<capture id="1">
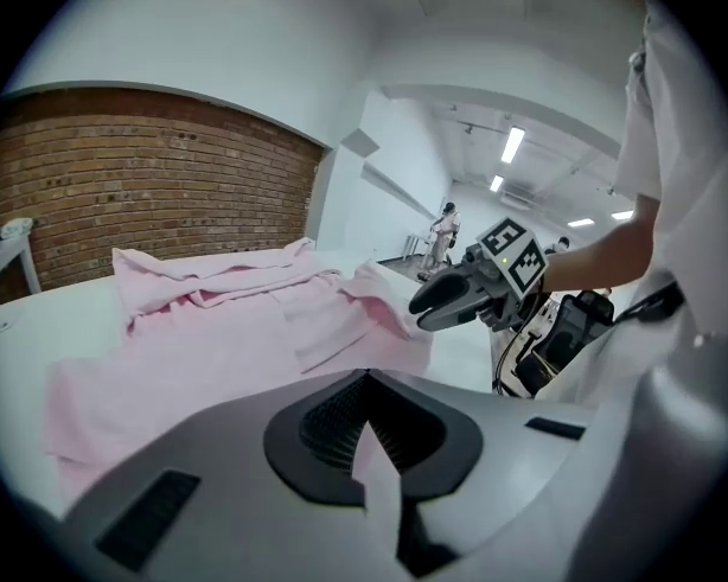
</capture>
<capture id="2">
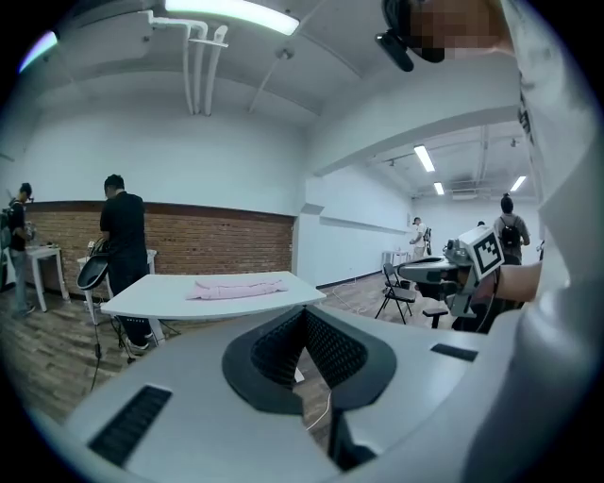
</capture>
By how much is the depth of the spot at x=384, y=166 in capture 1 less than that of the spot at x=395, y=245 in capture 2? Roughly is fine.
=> 275 centimetres
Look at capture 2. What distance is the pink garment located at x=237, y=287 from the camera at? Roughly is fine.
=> 74 centimetres
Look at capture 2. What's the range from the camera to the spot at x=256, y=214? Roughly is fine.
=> 212 centimetres
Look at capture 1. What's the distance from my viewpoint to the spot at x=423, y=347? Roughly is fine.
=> 27 centimetres
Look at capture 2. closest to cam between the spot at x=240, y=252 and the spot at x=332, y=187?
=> the spot at x=240, y=252
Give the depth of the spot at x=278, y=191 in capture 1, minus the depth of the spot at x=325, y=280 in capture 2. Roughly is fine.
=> -169 centimetres
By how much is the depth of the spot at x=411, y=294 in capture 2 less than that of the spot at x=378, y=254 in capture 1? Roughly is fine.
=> 182 centimetres
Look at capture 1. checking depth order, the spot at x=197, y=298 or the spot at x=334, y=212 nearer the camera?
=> the spot at x=197, y=298
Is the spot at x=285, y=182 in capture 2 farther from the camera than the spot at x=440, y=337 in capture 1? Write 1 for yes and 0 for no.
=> 1
